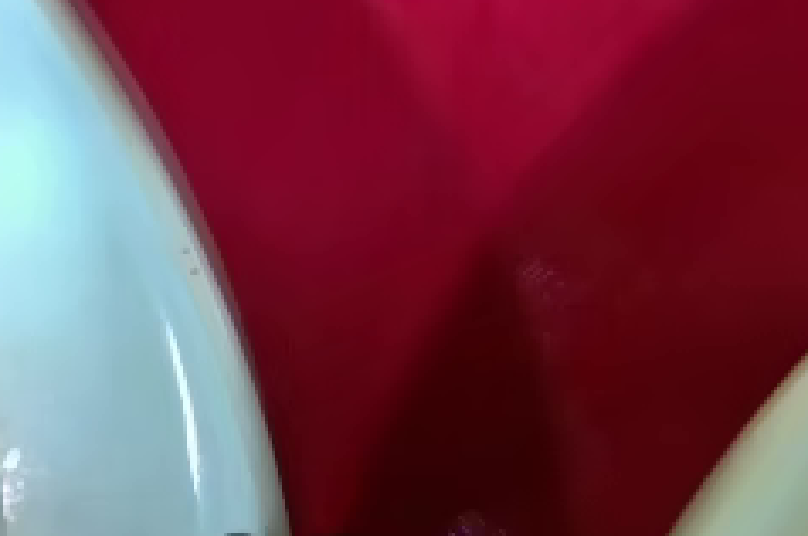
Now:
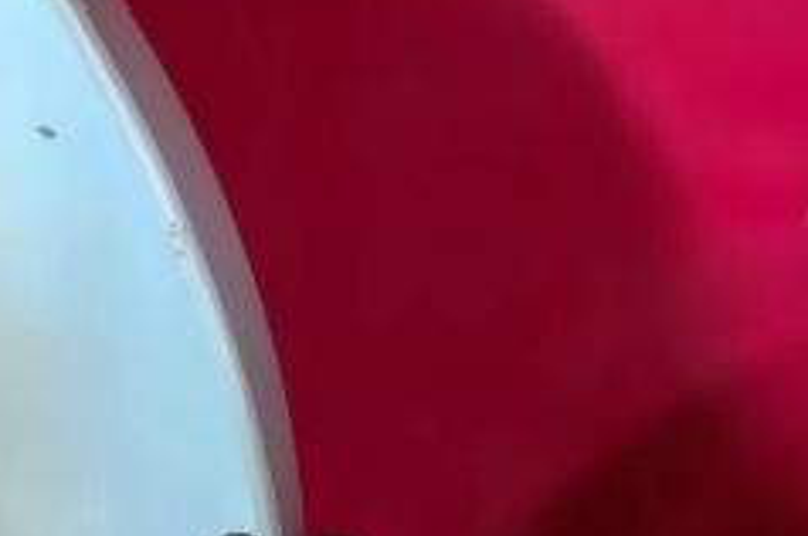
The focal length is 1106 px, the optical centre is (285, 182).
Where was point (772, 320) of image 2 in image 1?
out of view
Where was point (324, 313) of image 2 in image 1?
out of view
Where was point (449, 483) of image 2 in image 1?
[374, 178]
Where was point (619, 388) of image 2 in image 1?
out of view
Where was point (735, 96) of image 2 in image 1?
out of view
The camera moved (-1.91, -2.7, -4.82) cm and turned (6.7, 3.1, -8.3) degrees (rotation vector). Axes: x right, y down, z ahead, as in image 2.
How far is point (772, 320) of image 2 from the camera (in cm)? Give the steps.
In image 1: out of view, so can't triangulate
Depth ≈ 12.6 cm
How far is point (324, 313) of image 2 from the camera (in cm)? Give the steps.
In image 1: out of view, so can't triangulate
Depth ≈ 14.0 cm
